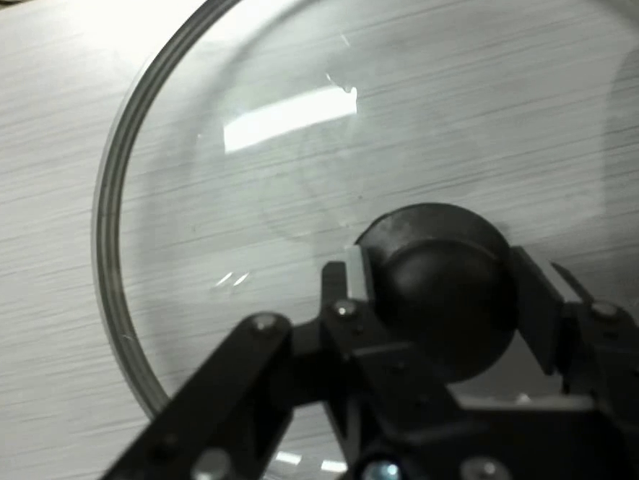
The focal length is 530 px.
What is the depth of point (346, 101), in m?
0.21
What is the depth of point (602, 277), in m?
0.22
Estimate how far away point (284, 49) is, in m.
0.21
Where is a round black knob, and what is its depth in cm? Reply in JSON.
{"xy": [435, 238], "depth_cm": 16.1}
